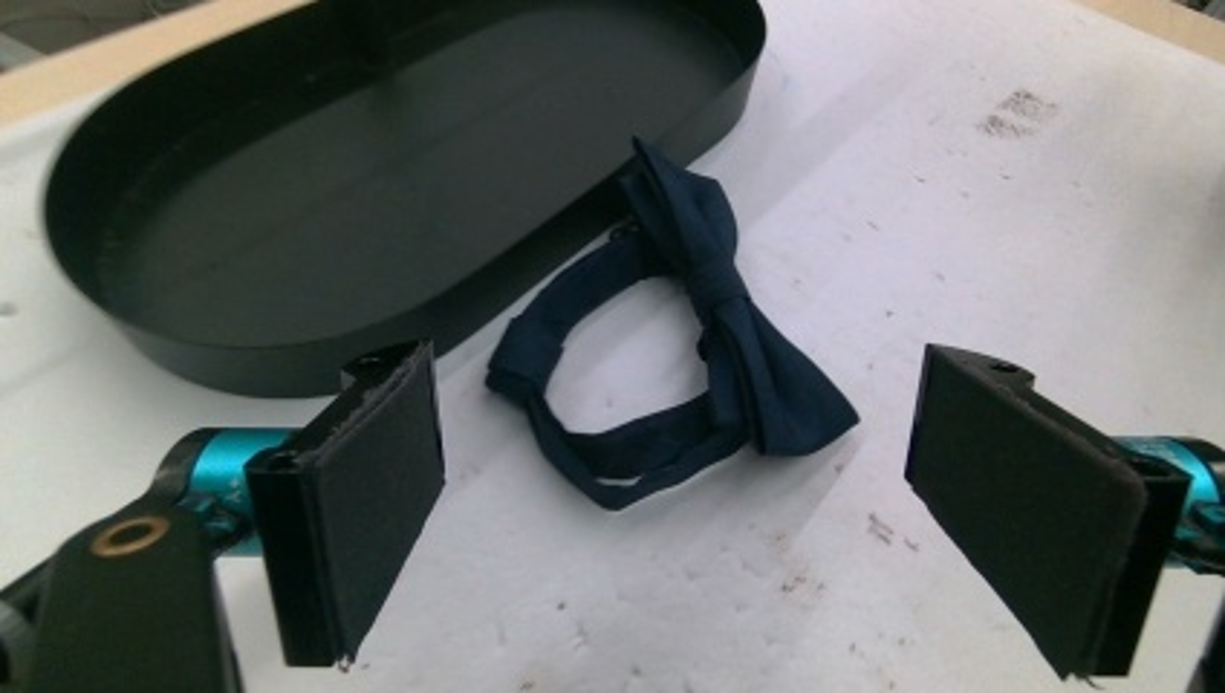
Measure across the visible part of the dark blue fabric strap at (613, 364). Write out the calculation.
Real size ≈ 7.8 cm
Opposite edges: (530, 415), (745, 285)
Apparent size = √((745 − 530)² + (415 − 285)²) = 251 px
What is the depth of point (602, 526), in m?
0.176
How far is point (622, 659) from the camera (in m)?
0.157
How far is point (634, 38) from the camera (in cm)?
31.4
